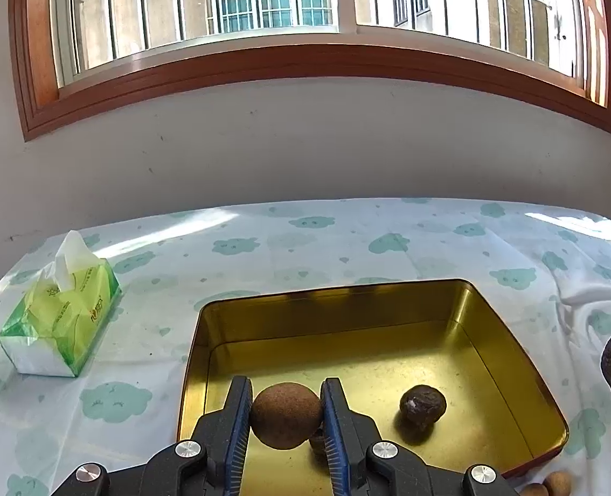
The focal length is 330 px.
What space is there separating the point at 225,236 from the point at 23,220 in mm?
672

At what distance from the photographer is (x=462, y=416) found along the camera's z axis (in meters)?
0.206

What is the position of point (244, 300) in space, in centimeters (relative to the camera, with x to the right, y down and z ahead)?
(-4.9, 4.2, 26.1)

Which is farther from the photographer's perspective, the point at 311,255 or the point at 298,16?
the point at 298,16

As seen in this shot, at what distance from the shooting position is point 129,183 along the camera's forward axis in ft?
2.137

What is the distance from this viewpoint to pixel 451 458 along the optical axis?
17.7 cm

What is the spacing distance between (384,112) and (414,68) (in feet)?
0.374

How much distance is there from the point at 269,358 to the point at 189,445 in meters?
0.198

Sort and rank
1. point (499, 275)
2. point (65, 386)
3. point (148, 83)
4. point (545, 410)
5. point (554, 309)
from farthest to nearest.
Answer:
point (148, 83) > point (499, 275) > point (554, 309) > point (65, 386) > point (545, 410)

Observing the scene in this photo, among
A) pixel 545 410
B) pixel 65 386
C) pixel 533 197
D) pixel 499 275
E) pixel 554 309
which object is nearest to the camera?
pixel 545 410

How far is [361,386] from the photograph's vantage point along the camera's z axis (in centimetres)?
23.8

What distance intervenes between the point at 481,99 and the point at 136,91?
2.320 feet

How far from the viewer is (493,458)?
17.0 cm

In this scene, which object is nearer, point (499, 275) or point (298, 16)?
point (499, 275)

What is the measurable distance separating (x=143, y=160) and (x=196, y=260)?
1.181ft

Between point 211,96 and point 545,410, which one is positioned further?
point 211,96

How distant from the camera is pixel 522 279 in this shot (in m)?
0.358

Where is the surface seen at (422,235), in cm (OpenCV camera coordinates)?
(16.9, -2.2, 46.1)

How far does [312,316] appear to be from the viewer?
278mm

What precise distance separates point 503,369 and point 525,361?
30 millimetres

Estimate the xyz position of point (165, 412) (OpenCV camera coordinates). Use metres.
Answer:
(-0.108, 0.123, 0.215)

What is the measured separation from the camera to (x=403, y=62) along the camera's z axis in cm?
55.5

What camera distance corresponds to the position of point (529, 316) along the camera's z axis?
0.983ft
